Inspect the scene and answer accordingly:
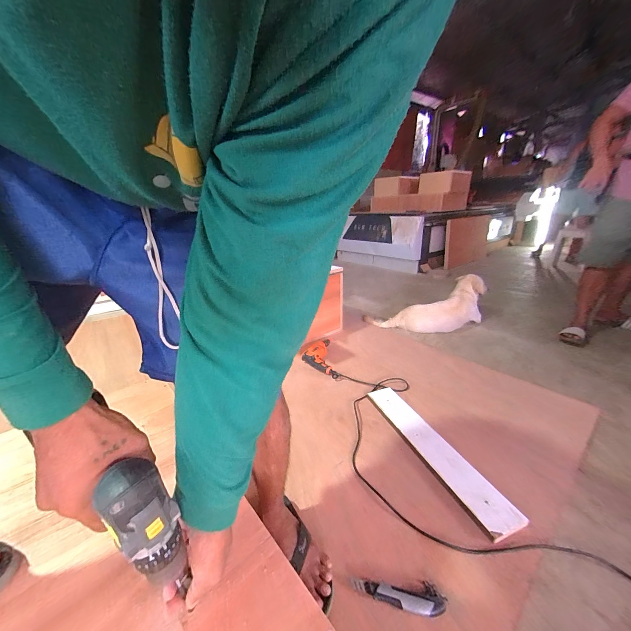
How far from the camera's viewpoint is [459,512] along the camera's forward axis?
2.291 ft

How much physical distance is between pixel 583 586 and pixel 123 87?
1.04m

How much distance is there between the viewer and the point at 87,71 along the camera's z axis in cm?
12.9

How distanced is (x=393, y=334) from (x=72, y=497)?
5.422 ft

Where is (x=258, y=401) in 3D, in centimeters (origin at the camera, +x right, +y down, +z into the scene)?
(-5.3, 8.0, 25.1)

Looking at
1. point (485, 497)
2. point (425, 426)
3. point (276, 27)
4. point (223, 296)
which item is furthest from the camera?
point (425, 426)

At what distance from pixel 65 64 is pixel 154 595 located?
57.4 cm

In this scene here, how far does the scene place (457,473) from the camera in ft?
2.58

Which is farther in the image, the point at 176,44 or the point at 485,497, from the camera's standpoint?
the point at 485,497

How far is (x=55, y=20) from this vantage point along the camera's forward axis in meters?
0.11

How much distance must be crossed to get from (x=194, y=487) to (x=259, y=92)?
356 millimetres

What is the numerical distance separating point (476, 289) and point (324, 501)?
5.368 feet

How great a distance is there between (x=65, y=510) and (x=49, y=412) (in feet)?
0.30

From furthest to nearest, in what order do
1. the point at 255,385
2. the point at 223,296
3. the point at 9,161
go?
1. the point at 9,161
2. the point at 255,385
3. the point at 223,296

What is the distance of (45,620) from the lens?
359 millimetres

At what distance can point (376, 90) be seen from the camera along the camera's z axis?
0.12 metres

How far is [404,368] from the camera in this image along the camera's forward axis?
134.8 centimetres

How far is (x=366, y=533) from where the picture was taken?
66.5 centimetres

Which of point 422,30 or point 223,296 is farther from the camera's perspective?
point 223,296

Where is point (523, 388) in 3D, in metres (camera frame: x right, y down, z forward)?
(0.849, 0.296, 1.105)

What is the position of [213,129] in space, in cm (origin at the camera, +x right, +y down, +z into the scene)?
(-5.4, -9.8, 14.2)

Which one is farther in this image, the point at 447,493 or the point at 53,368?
the point at 447,493

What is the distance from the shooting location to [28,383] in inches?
9.56
